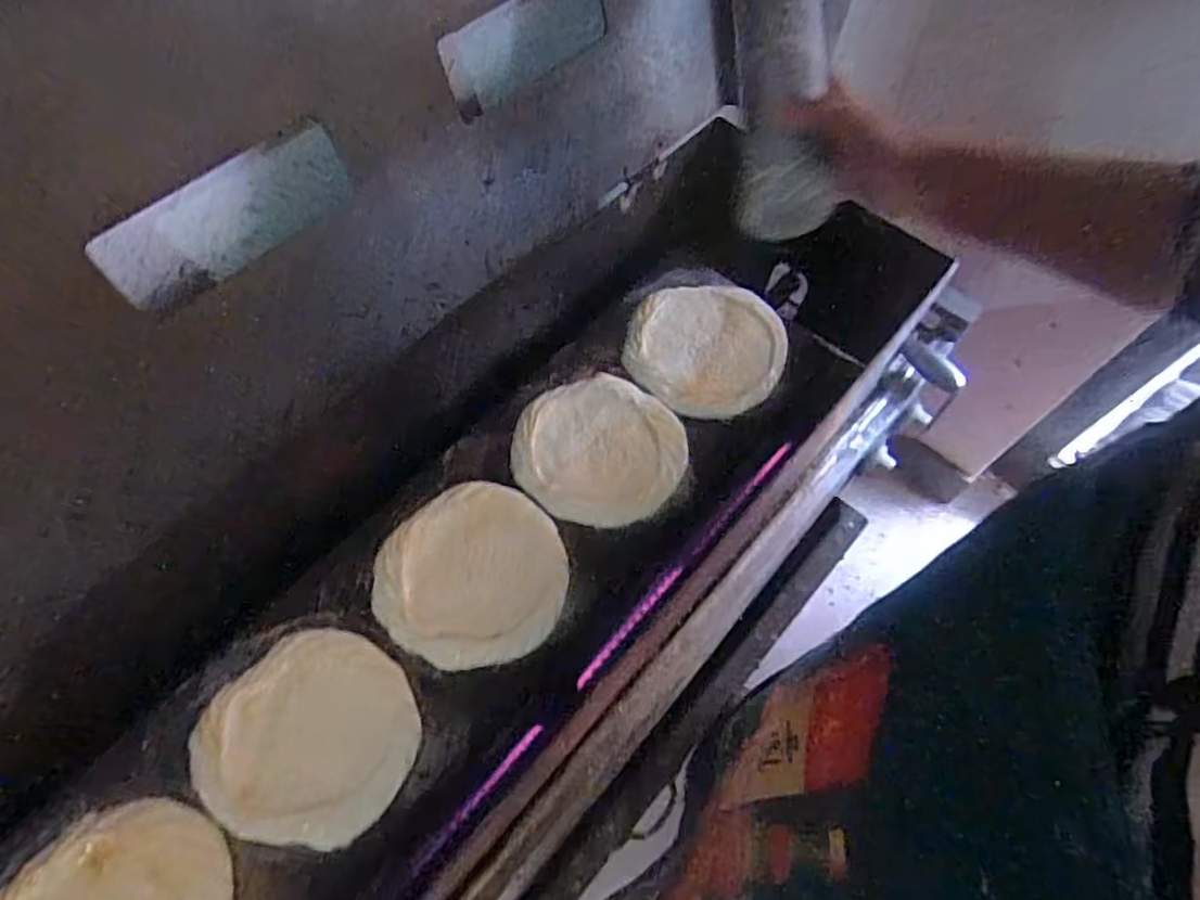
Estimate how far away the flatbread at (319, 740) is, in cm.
48.1
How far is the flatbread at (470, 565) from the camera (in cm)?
54.1
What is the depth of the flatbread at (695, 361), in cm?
65.1
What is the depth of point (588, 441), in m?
0.59
